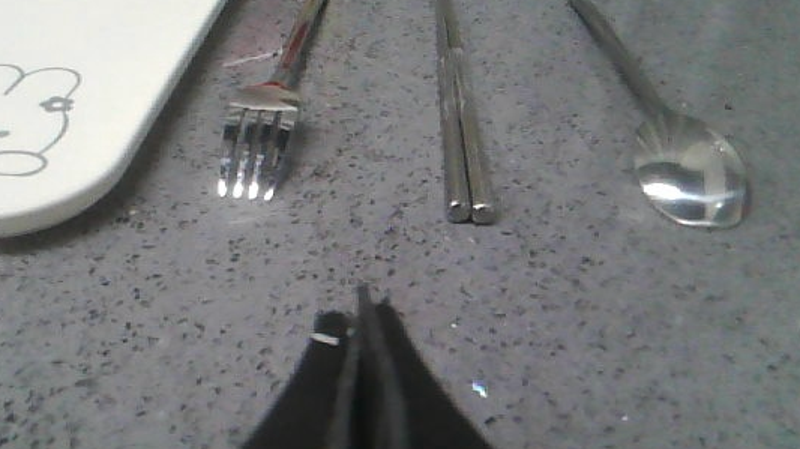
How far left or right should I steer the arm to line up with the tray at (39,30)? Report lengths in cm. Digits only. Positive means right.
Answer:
-13.5
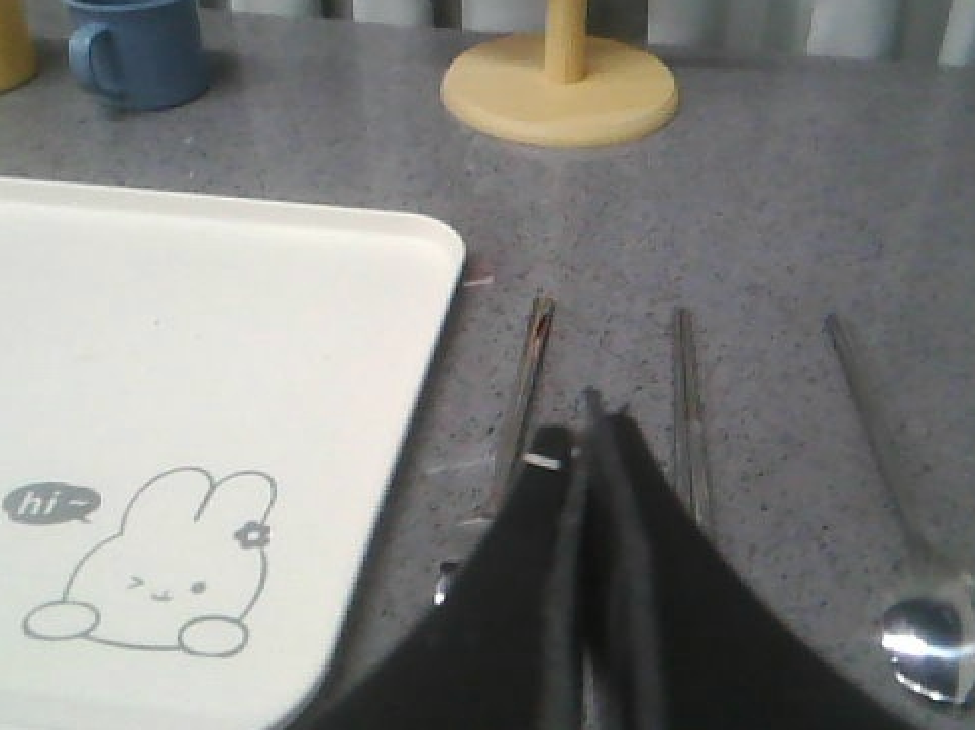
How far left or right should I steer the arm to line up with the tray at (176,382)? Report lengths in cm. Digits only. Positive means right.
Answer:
-15.8
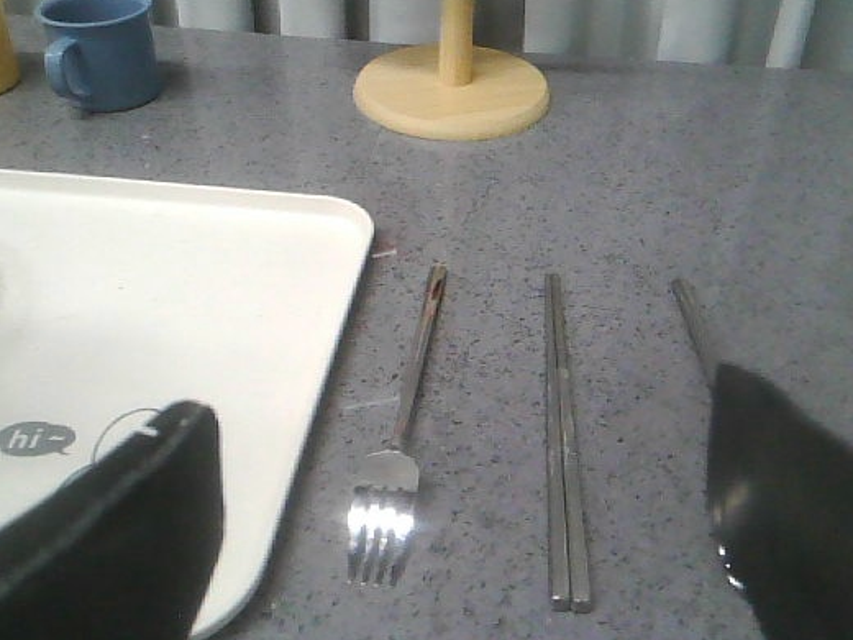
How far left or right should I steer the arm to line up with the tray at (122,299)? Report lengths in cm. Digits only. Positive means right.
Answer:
-17.1
